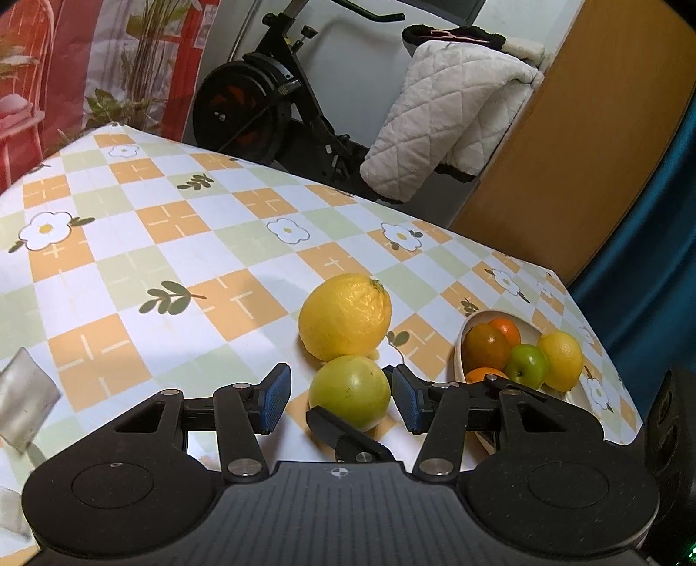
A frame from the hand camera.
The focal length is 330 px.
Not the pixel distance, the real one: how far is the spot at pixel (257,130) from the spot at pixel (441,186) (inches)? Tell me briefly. Around 26.9 inches, point to point.
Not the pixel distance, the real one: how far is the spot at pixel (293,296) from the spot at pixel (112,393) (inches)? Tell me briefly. Around 6.0 inches, point to point.
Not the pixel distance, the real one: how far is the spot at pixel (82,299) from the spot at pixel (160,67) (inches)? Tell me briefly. Around 32.7 inches, point to point.
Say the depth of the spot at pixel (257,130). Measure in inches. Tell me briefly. The spot at pixel (257,130) sits about 41.1 inches away.
